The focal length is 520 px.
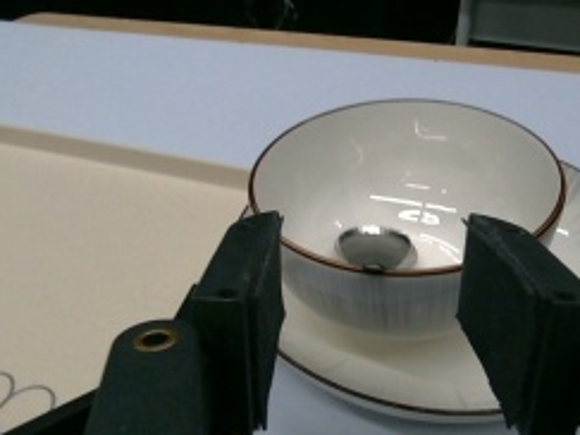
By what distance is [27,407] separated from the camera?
0.682ft

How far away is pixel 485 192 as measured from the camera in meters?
0.244

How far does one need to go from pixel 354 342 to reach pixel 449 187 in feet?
0.314

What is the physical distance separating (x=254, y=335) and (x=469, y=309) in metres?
0.045

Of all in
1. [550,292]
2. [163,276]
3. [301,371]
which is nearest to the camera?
[550,292]

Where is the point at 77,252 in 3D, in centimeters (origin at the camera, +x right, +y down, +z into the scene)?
(-10.6, 1.8, 26.9)

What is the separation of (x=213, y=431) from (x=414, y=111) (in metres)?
0.211

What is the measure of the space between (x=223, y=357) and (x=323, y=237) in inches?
7.13

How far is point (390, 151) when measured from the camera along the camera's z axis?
10.37 inches

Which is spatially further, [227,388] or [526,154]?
[526,154]

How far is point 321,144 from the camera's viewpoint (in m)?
0.256

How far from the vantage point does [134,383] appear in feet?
0.202

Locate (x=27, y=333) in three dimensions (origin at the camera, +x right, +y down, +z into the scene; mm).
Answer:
(-115, 51, 235)

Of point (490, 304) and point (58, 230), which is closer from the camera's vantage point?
point (490, 304)

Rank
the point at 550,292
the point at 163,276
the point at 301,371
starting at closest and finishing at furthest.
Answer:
the point at 550,292 < the point at 301,371 < the point at 163,276

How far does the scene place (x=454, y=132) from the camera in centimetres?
25.2

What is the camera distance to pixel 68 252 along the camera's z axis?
0.270 m

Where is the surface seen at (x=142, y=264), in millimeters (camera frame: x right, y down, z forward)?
(-72, 23, 260)

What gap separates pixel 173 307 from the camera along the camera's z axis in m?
0.240

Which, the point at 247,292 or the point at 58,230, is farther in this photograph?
the point at 58,230

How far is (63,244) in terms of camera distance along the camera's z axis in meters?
0.274

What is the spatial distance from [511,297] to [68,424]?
0.214ft
